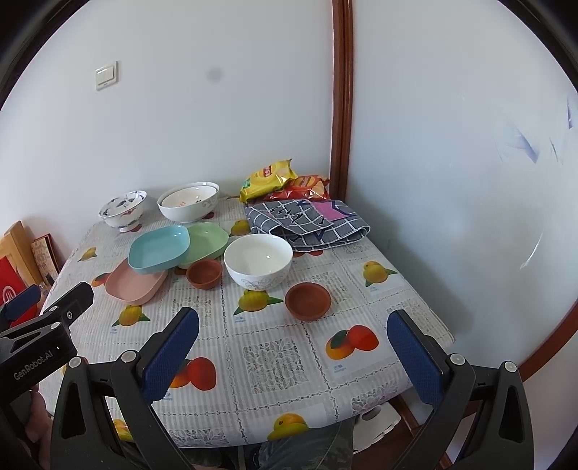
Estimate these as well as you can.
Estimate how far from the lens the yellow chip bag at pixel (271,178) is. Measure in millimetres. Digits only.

627

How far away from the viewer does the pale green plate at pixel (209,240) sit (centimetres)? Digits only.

51.5

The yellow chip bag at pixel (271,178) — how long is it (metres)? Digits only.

0.168

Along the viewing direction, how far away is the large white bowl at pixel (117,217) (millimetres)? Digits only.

484

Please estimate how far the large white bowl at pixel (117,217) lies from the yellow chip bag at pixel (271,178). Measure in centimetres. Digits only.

47.4

